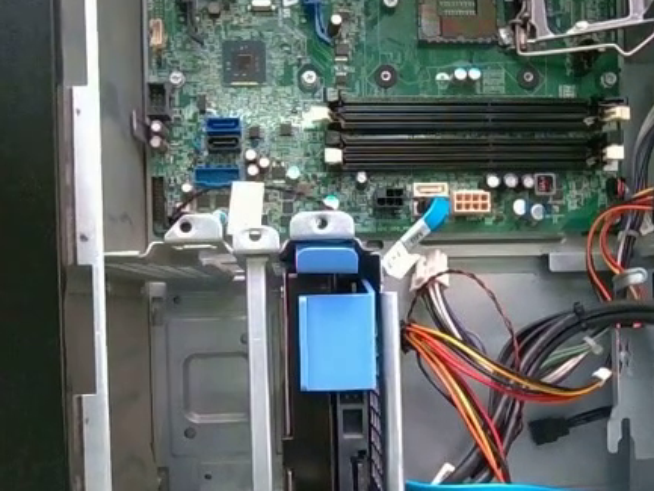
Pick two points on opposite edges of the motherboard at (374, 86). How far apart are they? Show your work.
Actual span ≈ 24.1 cm
Endpoints: (148, 86), (618, 86)
Span in pixels = 618 − 148 = 470 px
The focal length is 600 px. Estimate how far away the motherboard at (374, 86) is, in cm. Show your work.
Depth = focal length × actual span / span in pixels = 600 × 24.1 / 470 = 30.8 cm
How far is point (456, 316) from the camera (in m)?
0.316
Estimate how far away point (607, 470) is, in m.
0.328
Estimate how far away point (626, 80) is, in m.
0.324
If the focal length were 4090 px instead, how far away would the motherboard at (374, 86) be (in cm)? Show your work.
Depth = focal length × actual span / span in pixels = 4090 × 24.1 / 470 = 209.7 cm
